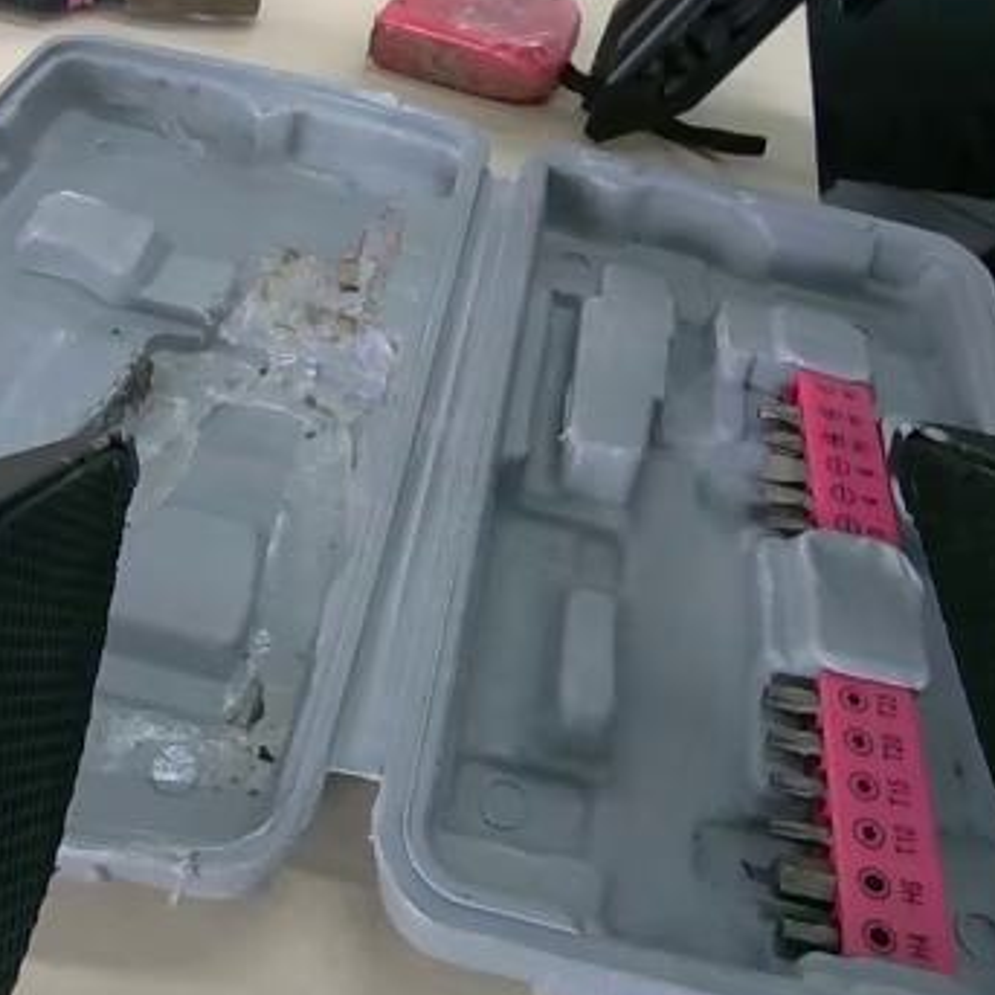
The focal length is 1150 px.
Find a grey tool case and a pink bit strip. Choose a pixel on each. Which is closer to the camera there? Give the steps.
Grey tool case: pixel (448, 552), depth ≈ 19.9 cm
Pink bit strip: pixel (886, 857), depth ≈ 17.1 cm
Comparison: 17.1 < 19.9
Answer: pink bit strip
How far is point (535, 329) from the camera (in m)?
0.252
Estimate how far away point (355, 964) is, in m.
0.165
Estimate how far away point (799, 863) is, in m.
0.172
